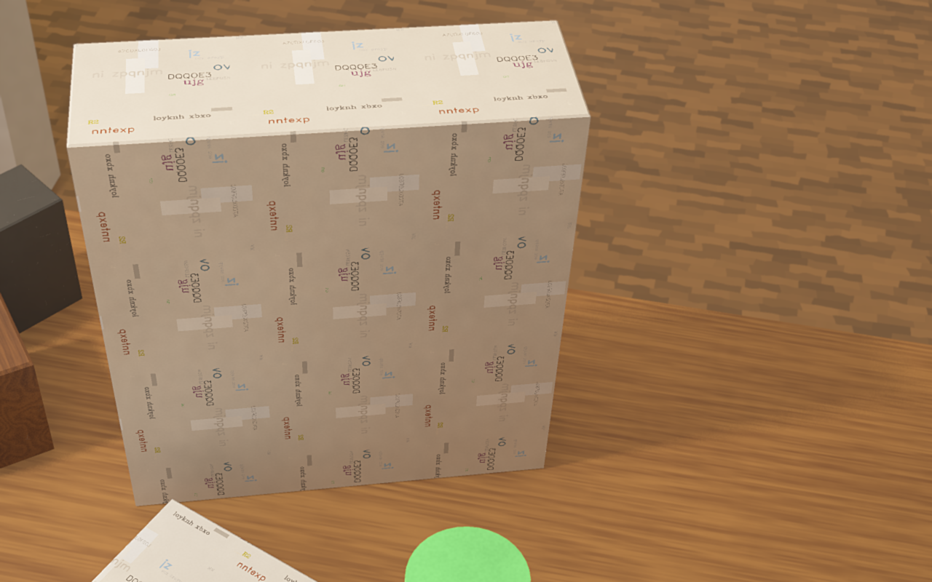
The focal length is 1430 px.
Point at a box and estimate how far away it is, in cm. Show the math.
Position in the image: (329, 251)
Edges: (91, 275), (571, 252)
Size in the image = √((571 − 91)² + (275 − 252)²) = 481 px
True size ≈ 18.4 cm
Distance from the camera = focal length × true size ÷ size in the image = 1430 × 18.4 ÷ 481 = 54.7 cm
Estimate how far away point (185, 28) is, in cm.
244.9
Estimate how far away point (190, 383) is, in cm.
58.3
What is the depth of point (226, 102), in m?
0.512
